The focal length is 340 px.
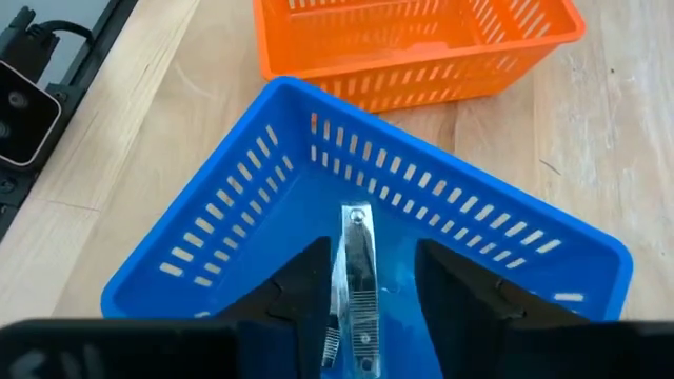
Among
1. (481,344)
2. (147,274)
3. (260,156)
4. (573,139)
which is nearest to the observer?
(481,344)

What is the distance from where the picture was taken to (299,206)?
184 mm

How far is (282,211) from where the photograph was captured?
18.3cm

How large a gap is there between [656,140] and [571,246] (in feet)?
0.45

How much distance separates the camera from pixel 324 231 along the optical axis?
0.586 feet

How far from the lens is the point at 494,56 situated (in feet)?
0.53

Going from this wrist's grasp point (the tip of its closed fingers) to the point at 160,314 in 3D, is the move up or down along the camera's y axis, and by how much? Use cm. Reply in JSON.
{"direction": "down", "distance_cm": 2.9}

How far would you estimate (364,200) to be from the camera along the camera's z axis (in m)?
0.18

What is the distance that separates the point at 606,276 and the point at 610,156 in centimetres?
11.4

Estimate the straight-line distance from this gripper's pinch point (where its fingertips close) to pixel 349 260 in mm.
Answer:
49

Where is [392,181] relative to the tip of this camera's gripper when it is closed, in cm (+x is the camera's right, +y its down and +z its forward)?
(1.5, -2.4, 5.3)

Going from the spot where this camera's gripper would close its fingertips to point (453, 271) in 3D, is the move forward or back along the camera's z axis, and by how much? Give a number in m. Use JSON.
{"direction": "back", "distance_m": 0.030}

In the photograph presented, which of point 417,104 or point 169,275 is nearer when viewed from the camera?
point 169,275

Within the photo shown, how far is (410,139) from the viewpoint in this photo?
0.14 meters

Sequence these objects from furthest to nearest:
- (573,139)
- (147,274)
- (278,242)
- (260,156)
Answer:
(573,139) > (278,242) > (260,156) > (147,274)

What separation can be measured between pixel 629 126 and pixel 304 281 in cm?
23.5

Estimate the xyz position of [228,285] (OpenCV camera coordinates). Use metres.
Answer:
(-0.054, 0.046, 0.169)

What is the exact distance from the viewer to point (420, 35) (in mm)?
230

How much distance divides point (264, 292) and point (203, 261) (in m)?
0.10

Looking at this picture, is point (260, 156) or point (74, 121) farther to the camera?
point (74, 121)

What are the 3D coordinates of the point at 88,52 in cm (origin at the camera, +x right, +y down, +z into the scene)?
(-16.6, -9.3, 22.6)

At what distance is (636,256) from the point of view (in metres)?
0.18

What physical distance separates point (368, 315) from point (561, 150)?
0.15 meters

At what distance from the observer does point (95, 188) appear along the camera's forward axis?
0.624 ft

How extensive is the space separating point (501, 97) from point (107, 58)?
0.26 metres

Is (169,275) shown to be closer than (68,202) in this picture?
Yes

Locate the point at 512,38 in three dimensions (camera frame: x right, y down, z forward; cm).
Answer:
(10.1, -8.9, 19.7)
